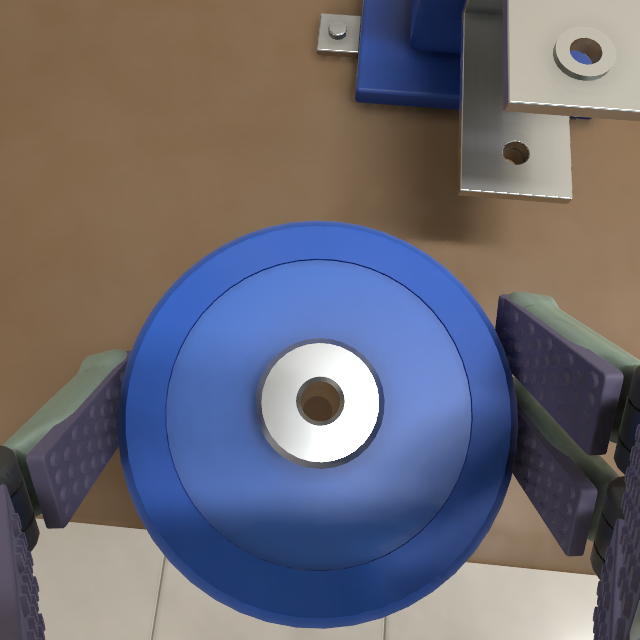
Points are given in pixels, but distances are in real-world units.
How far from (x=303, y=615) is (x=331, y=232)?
0.295ft

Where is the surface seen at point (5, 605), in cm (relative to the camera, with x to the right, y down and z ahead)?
(-4.0, 3.6, 6.0)

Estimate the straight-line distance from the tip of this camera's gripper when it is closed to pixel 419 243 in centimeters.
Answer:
11.8

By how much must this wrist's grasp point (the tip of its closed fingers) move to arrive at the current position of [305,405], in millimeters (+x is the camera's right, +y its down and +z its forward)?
(-6, 19, 75)

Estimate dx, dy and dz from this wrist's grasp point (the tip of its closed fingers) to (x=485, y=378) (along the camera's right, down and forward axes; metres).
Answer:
(0.041, -0.004, -0.014)

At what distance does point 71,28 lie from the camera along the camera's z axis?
0.836 feet

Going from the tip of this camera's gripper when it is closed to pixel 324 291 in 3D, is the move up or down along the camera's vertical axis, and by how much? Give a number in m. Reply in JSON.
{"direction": "up", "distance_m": 0.025}

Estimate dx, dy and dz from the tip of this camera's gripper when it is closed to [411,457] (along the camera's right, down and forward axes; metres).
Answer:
(0.022, 0.015, -0.017)

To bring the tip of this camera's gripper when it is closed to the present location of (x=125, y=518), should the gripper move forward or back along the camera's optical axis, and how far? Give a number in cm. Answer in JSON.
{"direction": "forward", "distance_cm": 6.4}

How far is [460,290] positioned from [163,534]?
0.299ft

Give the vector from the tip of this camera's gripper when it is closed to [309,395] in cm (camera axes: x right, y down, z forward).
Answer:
(-0.2, 0.4, 0.8)

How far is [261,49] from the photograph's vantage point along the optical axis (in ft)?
0.822

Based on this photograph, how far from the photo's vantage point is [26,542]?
81 millimetres

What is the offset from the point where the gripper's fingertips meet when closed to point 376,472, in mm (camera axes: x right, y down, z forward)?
(14, 18, -18)

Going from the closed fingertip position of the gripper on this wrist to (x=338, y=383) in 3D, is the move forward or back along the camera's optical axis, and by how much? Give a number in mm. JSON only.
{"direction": "back", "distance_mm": 20}

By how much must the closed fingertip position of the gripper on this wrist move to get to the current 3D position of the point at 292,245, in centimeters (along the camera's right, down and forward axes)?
(-0.6, -3.7, -0.6)

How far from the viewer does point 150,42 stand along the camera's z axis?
0.252 metres

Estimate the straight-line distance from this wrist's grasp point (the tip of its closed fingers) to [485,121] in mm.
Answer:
120

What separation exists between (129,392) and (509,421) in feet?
0.299

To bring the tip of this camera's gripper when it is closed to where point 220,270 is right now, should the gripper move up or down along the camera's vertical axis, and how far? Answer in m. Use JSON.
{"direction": "up", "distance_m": 0.031}
